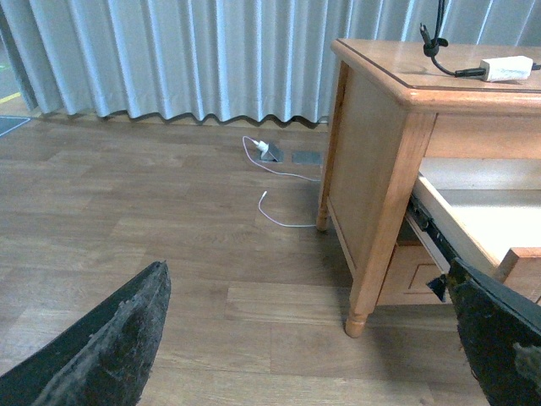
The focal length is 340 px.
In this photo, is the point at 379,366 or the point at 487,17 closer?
the point at 379,366

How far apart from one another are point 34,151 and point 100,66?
0.490 metres

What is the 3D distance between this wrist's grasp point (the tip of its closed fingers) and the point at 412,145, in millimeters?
386

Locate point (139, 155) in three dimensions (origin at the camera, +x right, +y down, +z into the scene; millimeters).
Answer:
(-541, -219, 1396)

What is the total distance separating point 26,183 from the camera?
1174 millimetres

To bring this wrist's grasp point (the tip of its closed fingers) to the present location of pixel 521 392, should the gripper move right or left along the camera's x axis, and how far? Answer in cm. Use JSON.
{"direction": "right", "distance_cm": 4.3}

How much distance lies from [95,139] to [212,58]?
0.645m

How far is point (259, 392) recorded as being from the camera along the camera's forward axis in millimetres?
598

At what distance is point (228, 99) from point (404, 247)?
131.5cm

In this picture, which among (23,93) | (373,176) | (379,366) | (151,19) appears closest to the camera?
(373,176)

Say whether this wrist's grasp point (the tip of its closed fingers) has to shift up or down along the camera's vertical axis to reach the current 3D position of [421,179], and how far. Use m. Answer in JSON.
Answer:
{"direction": "up", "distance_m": 0.058}

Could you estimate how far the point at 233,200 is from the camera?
1129mm

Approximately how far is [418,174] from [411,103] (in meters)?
0.130

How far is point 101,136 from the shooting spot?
1544 mm

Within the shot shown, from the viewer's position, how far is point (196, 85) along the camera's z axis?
5.155 ft

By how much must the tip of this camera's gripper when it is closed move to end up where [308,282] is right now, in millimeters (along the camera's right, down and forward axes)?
(85, 164, 730)

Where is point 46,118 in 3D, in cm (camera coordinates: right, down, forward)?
(-114.5, -45.7, 171.3)

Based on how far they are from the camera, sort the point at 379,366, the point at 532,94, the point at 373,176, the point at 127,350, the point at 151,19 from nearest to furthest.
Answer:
the point at 127,350 < the point at 532,94 < the point at 373,176 < the point at 379,366 < the point at 151,19

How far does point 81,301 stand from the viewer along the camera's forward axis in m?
0.760

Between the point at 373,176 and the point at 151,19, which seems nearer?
the point at 373,176

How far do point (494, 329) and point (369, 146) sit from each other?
502 millimetres

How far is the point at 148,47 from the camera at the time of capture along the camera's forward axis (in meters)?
1.489

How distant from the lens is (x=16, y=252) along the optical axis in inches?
34.83

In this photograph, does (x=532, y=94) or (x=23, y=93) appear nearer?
(x=532, y=94)

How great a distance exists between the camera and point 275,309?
0.755m

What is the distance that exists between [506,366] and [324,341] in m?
0.660

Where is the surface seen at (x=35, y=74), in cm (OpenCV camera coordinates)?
(-109.3, -62.0, 155.8)
